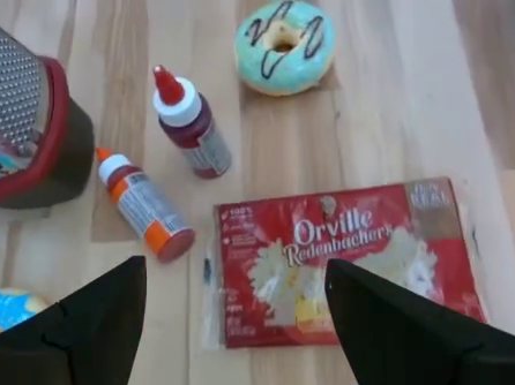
Prompt: What side-to-side motion aligns the claw with the doughnut located at [285, 36]?
A. right 5.7cm
B. left 5.7cm
Response: A.

Prompt: By how much, and which way, is the bottle located at [180, 103] off to the side of the gripper?
A. right 2.4cm
B. left 2.4cm
Response: B.

Prompt: From the fingertips, how far forward (along the gripper axis) is the bottle located at [180, 103]?
A. 7.5cm
B. 4.0cm
C. 2.2cm
D. 13.9cm
Response: D.

Prompt: From what the wrist cam shows, up or down to be dead-on the bottle located at [180, 103]?
A. down
B. up
Response: B.

Prompt: What is the vertical displacement of the doughnut located at [285, 36] from the gripper axis in the gripper frame?
A. down 8.1cm
B. up 8.1cm
Response: B.

